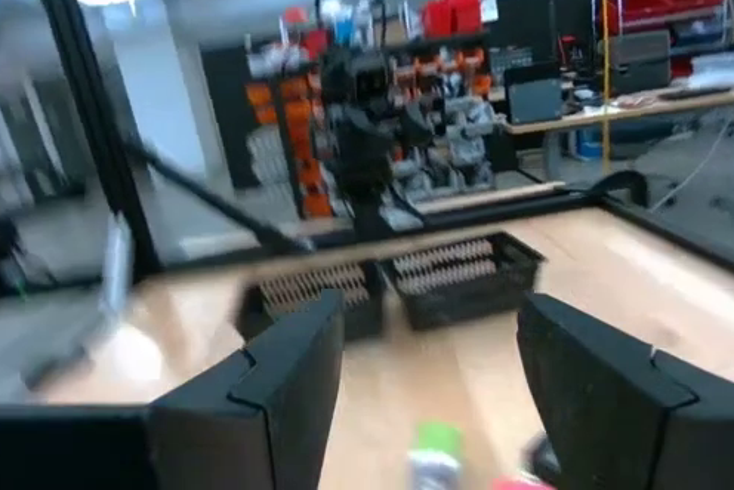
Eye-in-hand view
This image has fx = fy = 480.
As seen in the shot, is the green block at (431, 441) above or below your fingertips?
Below
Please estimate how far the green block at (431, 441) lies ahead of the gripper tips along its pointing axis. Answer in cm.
~12.9 cm
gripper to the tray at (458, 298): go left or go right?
Right
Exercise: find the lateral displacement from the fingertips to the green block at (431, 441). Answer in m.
0.018 m to the right
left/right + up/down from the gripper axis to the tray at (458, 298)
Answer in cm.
6.0 cm to the right, 16.9 cm down
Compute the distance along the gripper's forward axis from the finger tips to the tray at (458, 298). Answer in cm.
~30.7 cm
